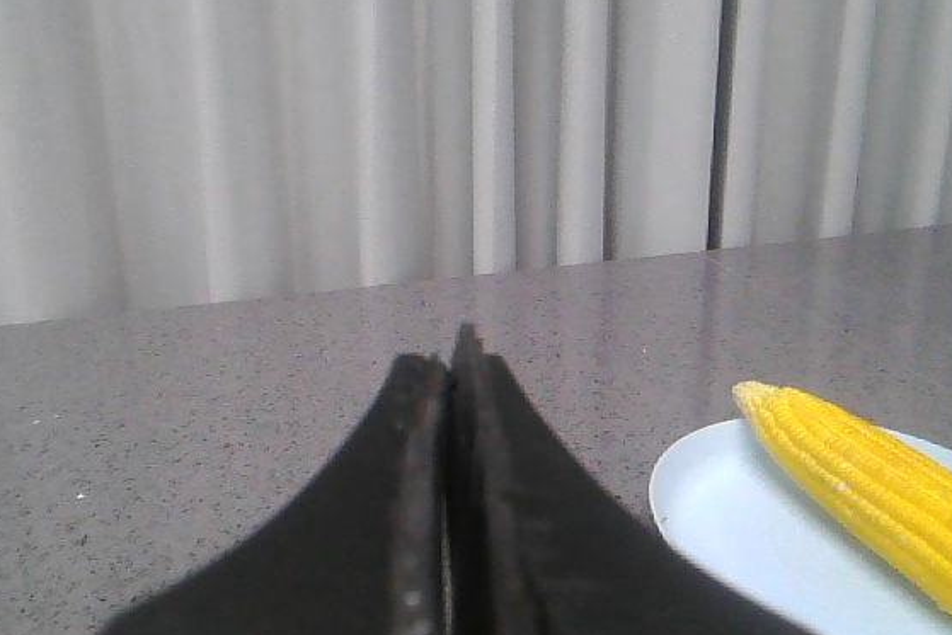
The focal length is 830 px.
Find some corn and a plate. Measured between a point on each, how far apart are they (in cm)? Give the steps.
Corn: pixel (922, 516), depth ≈ 35.8 cm
Plate: pixel (729, 509), depth ≈ 42.3 cm
Gap in the image plane ≈ 6.3 cm
Depth gap = 42.3 − 35.8 = 6.5 cm
Distance = √(gap in the image plane² + depth gap²) = √(6.3² + 6.5²) = 9.1 cm
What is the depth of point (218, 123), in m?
0.699
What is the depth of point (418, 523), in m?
0.074
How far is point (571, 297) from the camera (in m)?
0.732
